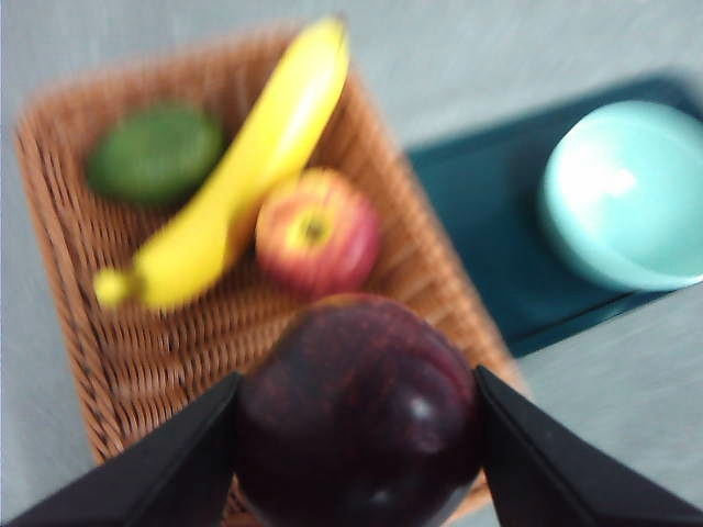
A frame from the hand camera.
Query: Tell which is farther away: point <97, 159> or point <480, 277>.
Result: point <480, 277>
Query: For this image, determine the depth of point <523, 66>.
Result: around 409mm
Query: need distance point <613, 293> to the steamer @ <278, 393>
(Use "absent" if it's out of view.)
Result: absent
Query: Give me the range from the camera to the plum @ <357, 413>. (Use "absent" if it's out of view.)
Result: around 96mm
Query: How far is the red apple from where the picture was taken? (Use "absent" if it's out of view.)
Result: around 262mm
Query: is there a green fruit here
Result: yes
